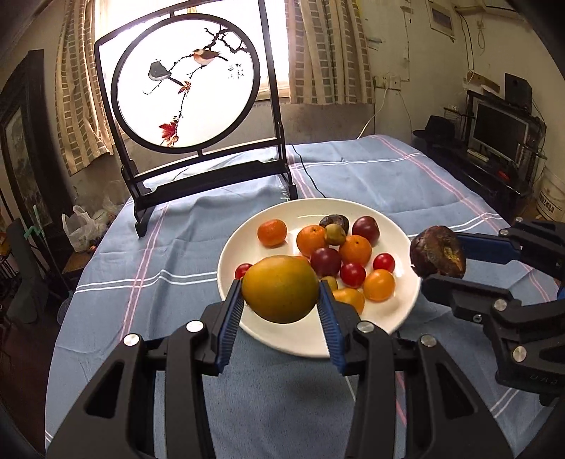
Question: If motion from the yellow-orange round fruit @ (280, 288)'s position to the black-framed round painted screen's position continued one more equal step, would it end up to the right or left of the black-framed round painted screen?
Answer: left

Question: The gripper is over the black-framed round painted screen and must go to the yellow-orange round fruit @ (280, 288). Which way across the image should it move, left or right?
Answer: right

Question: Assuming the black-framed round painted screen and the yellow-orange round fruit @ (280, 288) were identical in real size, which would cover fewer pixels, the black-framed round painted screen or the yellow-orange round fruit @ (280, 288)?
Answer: the black-framed round painted screen

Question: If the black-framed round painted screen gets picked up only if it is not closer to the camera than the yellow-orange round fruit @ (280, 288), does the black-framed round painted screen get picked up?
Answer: yes

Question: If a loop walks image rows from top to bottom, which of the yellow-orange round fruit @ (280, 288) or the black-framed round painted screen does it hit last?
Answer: the yellow-orange round fruit

